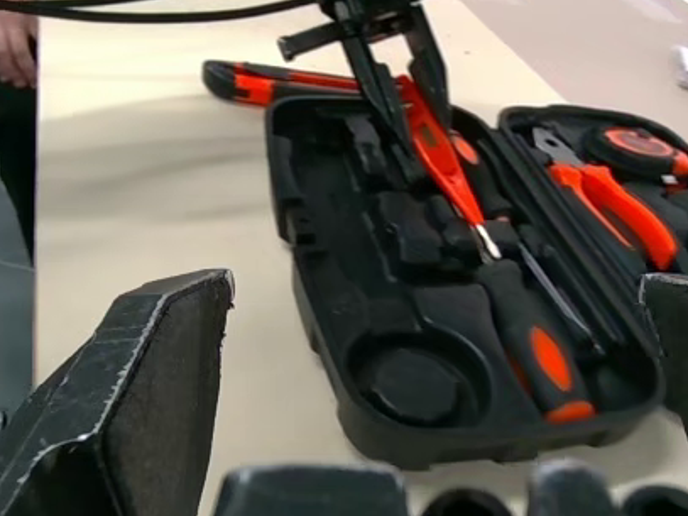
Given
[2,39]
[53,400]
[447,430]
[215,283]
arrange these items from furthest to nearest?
[2,39] > [447,430] > [215,283] > [53,400]

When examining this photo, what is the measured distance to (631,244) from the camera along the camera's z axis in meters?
0.346

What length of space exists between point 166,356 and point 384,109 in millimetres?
292

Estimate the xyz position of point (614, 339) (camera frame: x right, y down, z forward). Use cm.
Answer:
(12.0, 3.6, 28.6)

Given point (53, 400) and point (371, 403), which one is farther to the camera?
point (371, 403)

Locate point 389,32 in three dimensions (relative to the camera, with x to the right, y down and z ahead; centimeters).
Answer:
(2.4, -11.6, 34.5)

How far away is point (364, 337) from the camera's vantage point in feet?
0.893

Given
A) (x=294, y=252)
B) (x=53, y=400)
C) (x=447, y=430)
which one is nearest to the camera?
(x=53, y=400)

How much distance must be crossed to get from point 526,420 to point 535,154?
0.196 meters

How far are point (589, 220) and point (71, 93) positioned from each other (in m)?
0.311

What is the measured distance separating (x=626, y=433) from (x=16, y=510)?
25.7cm

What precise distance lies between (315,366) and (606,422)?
0.393ft

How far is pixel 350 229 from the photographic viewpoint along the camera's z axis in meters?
0.334

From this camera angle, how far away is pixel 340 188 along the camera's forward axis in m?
0.359

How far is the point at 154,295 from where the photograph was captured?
0.078 meters

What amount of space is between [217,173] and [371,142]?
87 millimetres

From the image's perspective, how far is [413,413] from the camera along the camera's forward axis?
25.0 centimetres

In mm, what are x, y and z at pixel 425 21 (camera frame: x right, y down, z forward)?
(42, -121, 340)

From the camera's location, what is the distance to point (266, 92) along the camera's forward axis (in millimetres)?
429

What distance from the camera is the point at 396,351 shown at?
0.894ft

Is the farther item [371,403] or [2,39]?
[2,39]

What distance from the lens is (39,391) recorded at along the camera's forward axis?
0.210 ft

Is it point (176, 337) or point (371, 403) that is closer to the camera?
point (176, 337)
